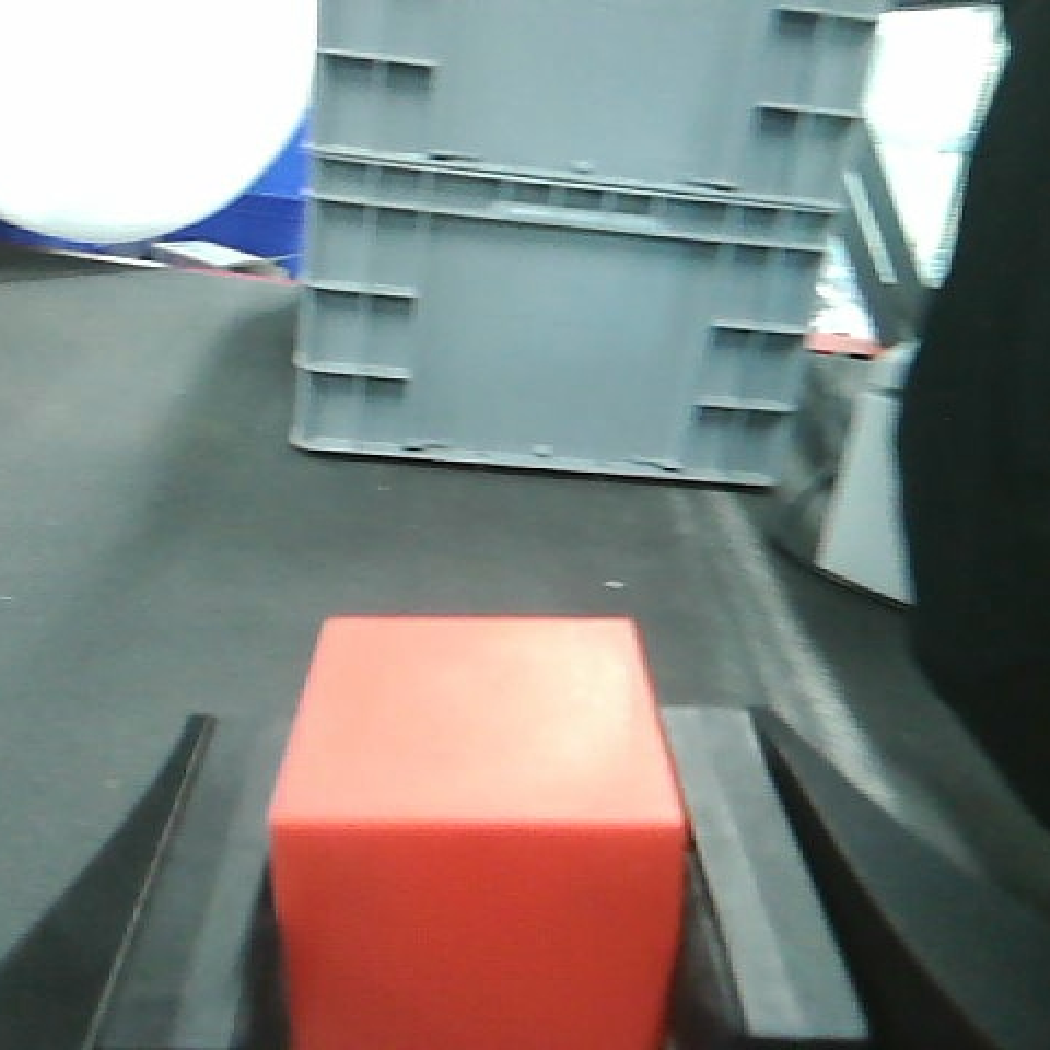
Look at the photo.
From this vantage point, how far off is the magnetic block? ~8.6 centimetres
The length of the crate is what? ~38.1 centimetres
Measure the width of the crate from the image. ~21.8 centimetres
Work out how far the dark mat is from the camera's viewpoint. ~65.9 centimetres
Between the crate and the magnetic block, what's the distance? ~75.3 centimetres
